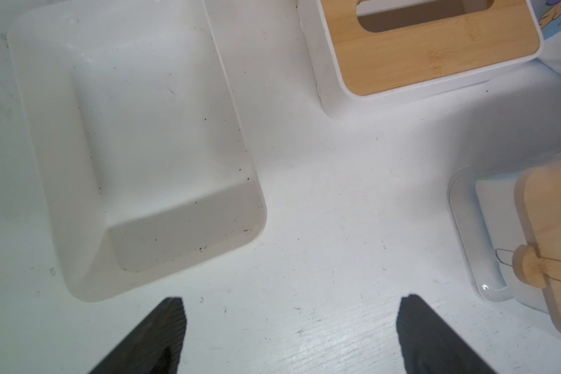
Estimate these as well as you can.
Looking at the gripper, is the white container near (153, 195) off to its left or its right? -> Left
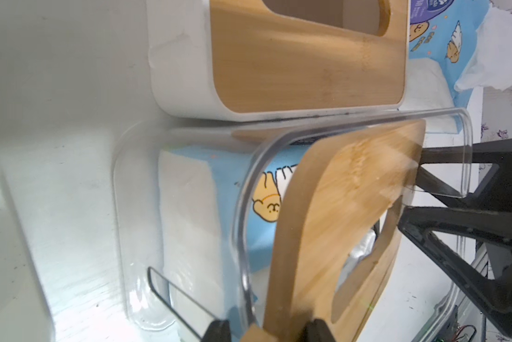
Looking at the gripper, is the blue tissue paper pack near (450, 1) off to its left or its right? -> Right
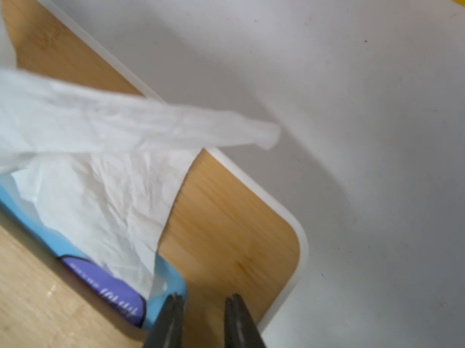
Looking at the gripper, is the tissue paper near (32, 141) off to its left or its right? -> Left
